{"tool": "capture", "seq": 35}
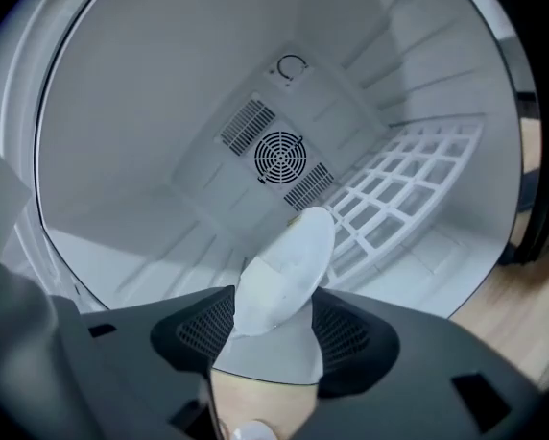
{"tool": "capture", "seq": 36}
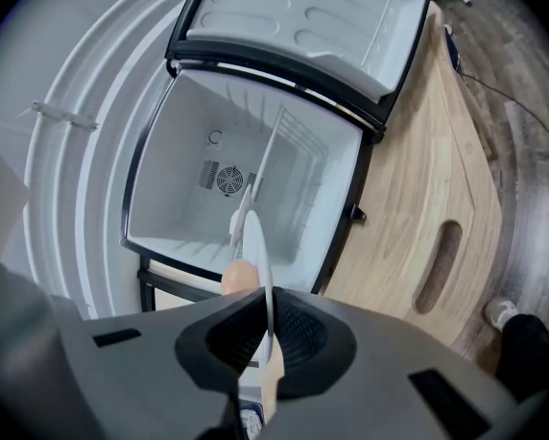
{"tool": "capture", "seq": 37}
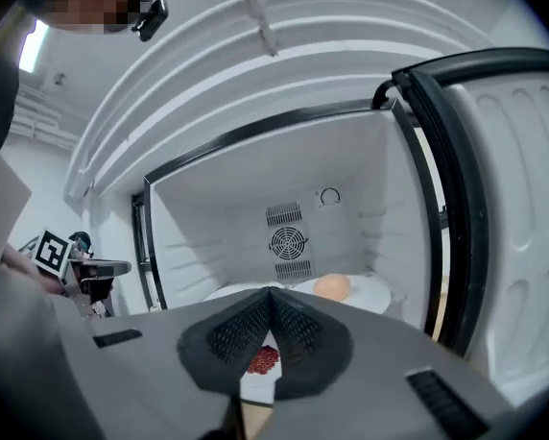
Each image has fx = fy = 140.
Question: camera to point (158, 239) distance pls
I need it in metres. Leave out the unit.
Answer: 0.203

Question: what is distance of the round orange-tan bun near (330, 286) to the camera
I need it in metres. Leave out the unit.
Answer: 0.188

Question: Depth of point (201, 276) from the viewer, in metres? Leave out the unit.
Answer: 0.281

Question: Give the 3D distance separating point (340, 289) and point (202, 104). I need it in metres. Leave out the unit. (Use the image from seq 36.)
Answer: 0.560

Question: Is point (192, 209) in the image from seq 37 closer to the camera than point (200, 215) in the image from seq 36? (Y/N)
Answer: Y.

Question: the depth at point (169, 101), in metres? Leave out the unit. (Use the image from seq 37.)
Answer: 0.639

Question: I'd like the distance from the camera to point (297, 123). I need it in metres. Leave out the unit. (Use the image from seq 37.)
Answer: 0.150

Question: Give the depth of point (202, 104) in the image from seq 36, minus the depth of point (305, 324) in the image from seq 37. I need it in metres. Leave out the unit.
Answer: 0.229

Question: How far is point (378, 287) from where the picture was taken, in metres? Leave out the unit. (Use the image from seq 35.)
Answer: 0.205

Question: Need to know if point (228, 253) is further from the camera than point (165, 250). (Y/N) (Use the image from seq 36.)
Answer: Y.

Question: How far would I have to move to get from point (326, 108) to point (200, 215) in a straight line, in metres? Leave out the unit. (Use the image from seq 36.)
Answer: 0.455

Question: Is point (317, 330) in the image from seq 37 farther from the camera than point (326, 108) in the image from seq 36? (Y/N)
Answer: N.

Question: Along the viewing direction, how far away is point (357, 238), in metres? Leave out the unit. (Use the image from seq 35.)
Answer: 0.112

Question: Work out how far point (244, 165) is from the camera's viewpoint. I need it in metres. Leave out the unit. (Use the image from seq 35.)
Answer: 0.223

